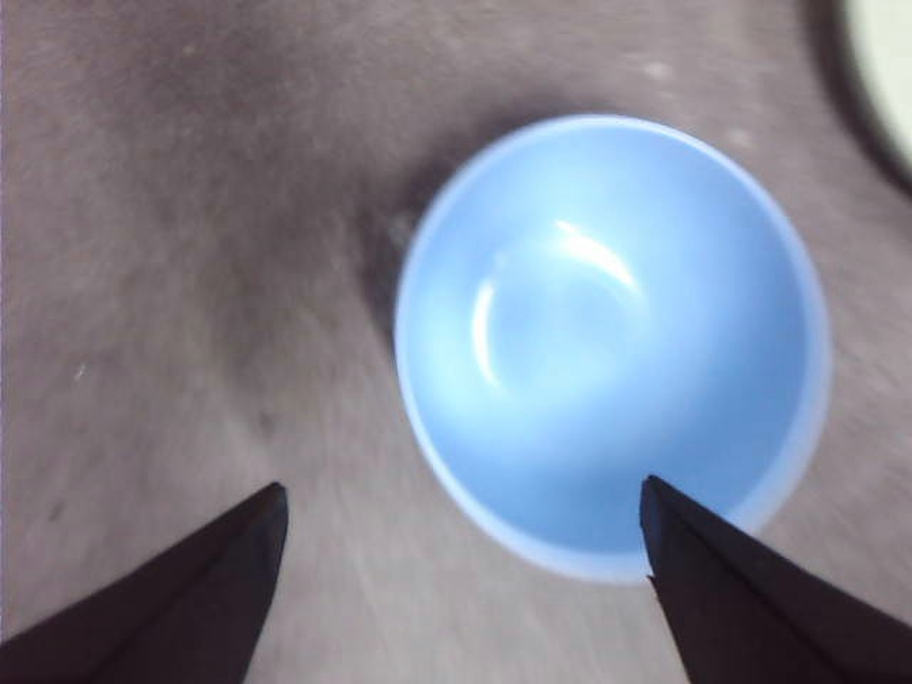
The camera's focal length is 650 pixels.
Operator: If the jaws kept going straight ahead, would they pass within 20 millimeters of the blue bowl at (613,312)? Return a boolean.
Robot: False
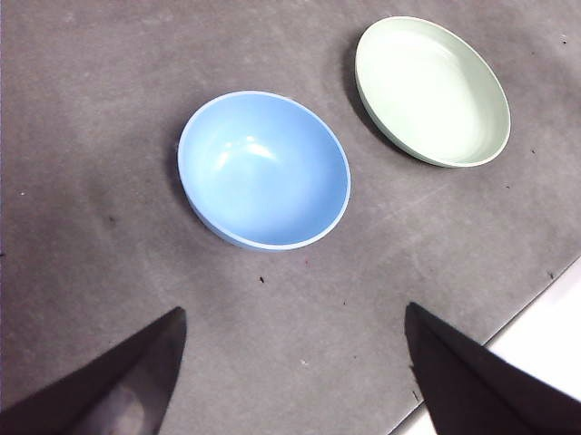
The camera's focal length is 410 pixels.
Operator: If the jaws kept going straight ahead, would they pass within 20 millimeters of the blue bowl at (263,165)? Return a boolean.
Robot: False
